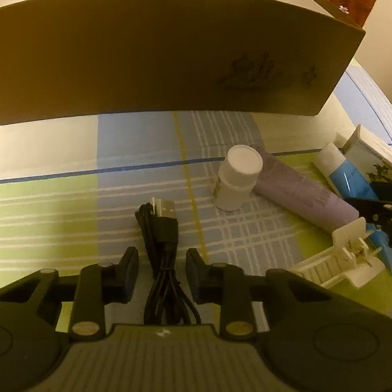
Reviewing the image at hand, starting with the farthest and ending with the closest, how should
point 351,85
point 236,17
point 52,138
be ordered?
point 351,85, point 52,138, point 236,17

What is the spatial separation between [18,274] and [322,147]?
29.2 cm

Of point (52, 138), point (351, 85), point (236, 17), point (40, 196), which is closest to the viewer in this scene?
point (236, 17)

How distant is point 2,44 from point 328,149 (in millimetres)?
278

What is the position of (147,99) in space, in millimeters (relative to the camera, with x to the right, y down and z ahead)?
(-41, -84, 214)

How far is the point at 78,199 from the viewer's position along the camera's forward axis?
17.9 centimetres

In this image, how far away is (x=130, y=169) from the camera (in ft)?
0.652

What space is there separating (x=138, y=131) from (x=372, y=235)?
232 mm

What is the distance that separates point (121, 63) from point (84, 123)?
2.69 inches

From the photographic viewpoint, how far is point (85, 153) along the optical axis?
0.199 metres

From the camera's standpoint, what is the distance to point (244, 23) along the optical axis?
0.157m

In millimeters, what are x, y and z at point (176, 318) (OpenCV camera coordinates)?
(-10, 70, 138)

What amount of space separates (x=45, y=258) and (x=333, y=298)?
16.9 cm

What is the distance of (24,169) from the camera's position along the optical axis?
0.182m

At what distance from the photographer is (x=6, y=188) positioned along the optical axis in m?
0.171

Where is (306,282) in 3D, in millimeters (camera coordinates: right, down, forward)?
(41, 31, 86)

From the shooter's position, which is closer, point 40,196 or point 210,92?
point 40,196

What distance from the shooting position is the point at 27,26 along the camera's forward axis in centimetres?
12.1

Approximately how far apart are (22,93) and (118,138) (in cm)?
9.5

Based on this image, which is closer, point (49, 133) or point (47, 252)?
point (47, 252)

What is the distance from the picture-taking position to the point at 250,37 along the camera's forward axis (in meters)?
0.168

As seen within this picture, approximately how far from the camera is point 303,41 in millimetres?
175

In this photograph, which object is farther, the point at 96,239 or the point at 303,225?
the point at 303,225
